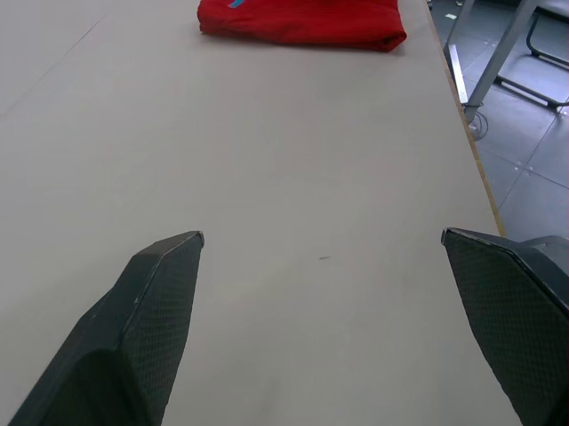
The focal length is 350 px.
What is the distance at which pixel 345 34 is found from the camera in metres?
0.368

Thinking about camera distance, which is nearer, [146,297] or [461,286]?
[146,297]

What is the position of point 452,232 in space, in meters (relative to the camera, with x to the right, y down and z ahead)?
(0.048, 0.005, 0.096)

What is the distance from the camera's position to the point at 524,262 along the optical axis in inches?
2.70

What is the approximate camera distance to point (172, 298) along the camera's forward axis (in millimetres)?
75

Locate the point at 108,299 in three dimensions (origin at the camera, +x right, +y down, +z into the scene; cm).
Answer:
(-3.1, 1.6, 6.2)

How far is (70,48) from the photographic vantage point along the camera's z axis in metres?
0.372

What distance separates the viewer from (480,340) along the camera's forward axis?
0.269 feet

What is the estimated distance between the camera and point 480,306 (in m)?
0.082

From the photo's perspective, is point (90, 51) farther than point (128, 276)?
Yes

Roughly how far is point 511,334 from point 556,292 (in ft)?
0.049

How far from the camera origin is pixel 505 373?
0.072 meters

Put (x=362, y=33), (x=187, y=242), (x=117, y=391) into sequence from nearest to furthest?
(x=117, y=391) < (x=187, y=242) < (x=362, y=33)

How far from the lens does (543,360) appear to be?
0.062 meters

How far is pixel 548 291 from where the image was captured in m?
0.061

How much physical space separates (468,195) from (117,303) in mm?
248

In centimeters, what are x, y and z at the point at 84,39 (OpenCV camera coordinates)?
(-21.9, -19.5, 38.6)

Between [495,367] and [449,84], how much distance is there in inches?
13.30

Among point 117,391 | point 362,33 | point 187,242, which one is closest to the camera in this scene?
point 117,391

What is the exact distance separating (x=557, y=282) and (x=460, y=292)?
0.101 feet

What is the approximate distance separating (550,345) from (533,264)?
1.6 cm

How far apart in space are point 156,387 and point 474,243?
0.078 metres

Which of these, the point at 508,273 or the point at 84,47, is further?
the point at 84,47
